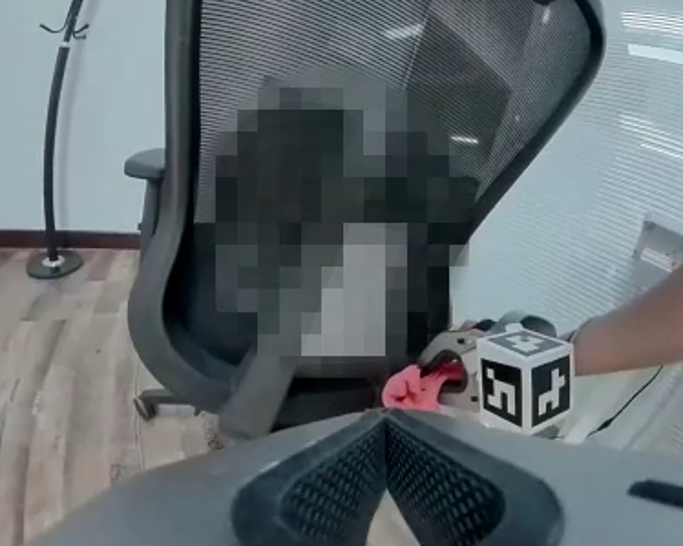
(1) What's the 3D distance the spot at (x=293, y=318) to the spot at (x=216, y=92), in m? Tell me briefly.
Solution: The distance separating the spot at (x=293, y=318) and the spot at (x=216, y=92) is roughly 0.230 m.
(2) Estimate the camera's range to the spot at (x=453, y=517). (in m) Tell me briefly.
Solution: The spot at (x=453, y=517) sits 0.062 m from the camera.
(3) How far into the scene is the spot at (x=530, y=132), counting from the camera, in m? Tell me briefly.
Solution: Measured from the camera, the spot at (x=530, y=132) is 0.302 m away.
